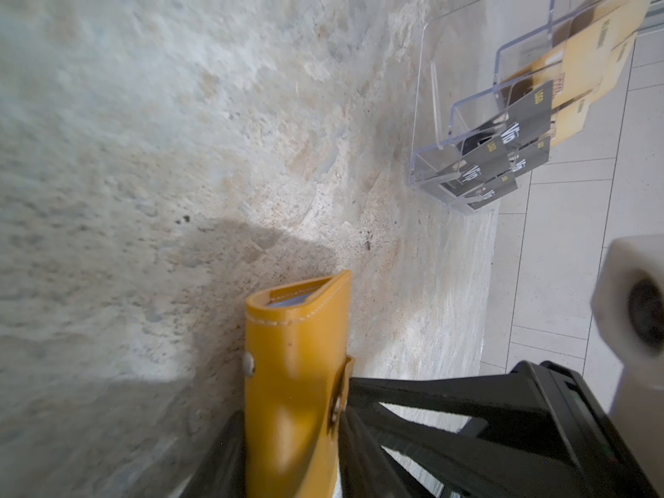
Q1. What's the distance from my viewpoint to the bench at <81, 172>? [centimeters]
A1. Roughly 5.2 cm.

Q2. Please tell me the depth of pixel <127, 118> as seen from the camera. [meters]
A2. Roughly 0.059 m.

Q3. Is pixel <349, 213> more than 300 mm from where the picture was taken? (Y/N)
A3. N.

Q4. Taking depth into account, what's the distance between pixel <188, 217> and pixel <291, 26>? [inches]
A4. Roughly 3.0 in.

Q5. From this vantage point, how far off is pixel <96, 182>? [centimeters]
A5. Roughly 5.4 cm.

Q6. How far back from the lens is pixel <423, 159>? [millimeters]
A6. Roughly 206 mm.

